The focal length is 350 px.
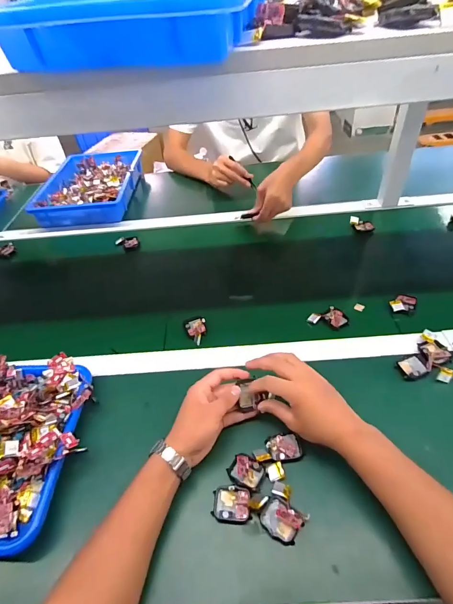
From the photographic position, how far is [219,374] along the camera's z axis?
48.0 centimetres

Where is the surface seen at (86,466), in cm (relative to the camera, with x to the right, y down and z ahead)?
(-19.5, 23.0, 48.4)

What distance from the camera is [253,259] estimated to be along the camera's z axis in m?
0.868

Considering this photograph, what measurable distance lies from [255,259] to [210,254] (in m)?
0.114

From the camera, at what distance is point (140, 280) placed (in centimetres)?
81.9

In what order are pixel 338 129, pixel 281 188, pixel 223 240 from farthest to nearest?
1. pixel 338 129
2. pixel 223 240
3. pixel 281 188

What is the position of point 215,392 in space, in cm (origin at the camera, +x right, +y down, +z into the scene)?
(-1.5, 12.4, 47.5)

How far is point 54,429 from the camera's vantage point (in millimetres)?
472

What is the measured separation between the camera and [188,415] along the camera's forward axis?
43.6cm

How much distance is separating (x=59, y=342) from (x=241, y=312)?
36.1cm

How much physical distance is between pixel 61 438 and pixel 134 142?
2.386 metres

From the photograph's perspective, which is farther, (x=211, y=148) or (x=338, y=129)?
(x=338, y=129)

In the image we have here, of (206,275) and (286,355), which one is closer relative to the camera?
(286,355)

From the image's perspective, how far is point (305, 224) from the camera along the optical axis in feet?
2.749

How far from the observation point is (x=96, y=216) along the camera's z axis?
2.899 feet

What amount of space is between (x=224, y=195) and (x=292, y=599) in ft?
2.899

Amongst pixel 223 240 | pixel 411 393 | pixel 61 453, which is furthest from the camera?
pixel 223 240

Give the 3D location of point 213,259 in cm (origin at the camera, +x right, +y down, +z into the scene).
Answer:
(-3.3, -10.5, 86.1)

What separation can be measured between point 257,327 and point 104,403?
0.931ft

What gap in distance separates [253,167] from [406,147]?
49.9 centimetres

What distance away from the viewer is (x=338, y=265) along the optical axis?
0.833 meters

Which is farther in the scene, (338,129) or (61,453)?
(338,129)

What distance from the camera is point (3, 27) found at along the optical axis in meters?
0.267
